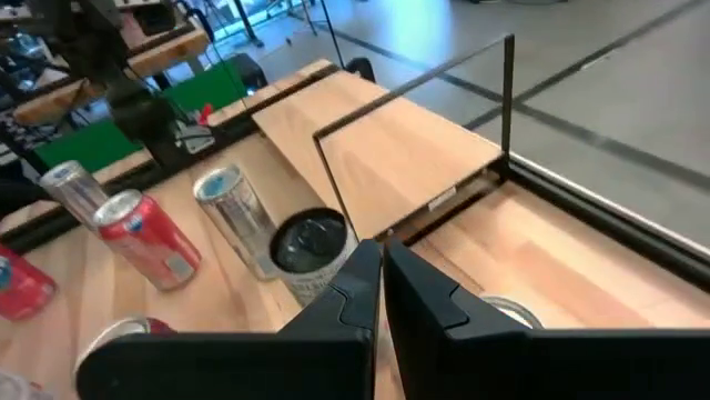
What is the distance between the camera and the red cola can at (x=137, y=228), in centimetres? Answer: 38.6 cm
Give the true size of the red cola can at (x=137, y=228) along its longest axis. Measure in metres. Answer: 0.128 m
